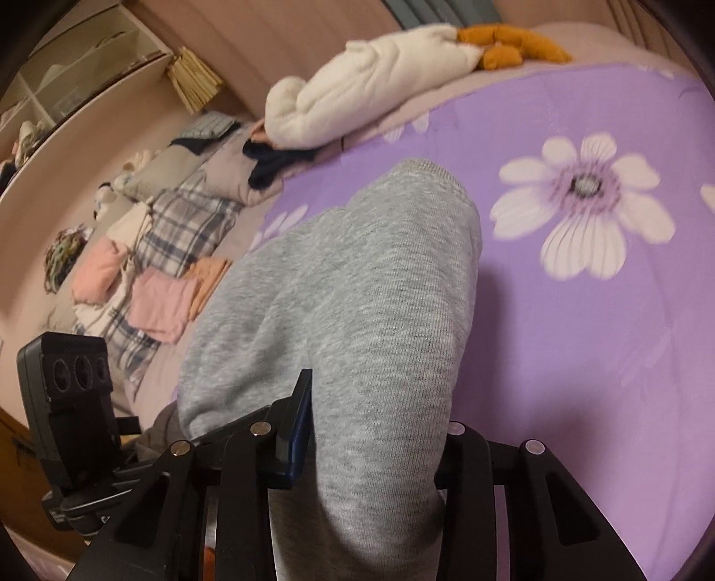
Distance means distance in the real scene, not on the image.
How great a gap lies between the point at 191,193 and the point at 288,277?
1.041 meters

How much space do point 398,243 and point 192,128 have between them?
1.533 metres

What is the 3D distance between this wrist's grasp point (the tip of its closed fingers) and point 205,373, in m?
0.084

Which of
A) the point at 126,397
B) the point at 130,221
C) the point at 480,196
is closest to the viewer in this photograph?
the point at 480,196

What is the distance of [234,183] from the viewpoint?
0.810 metres

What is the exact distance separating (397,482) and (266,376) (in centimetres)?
8.6

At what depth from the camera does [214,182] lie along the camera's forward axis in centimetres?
83.0

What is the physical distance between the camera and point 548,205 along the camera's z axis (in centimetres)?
22.7

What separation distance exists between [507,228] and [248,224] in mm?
726

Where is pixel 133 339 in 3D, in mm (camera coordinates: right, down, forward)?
(-671, 97, 628)

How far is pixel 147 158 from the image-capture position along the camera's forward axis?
36.59 inches

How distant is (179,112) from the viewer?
3.613 feet

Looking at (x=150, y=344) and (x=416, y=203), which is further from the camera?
(x=150, y=344)

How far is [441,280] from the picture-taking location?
9.5 centimetres

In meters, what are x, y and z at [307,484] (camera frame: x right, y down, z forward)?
(-0.017, 0.061, 0.080)

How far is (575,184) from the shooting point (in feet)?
0.711

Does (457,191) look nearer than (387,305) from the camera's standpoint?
No

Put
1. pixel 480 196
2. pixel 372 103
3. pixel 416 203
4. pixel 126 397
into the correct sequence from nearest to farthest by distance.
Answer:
1. pixel 416 203
2. pixel 480 196
3. pixel 372 103
4. pixel 126 397

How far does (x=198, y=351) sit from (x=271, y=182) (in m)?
0.739

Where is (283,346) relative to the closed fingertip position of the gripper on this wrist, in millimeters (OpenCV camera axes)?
(-37, -18, 2)

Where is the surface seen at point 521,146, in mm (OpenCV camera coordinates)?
(238, -233, 296)

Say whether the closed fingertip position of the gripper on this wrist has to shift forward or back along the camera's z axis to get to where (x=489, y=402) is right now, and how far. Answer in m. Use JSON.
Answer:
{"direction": "forward", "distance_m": 0.041}

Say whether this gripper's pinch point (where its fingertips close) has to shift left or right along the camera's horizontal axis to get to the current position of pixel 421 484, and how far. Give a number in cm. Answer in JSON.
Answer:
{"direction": "right", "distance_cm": 1.7}

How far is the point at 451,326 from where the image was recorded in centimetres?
8.7

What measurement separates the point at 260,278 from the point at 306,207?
0.454 m

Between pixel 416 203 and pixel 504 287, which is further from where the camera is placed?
pixel 504 287

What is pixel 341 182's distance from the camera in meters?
0.537
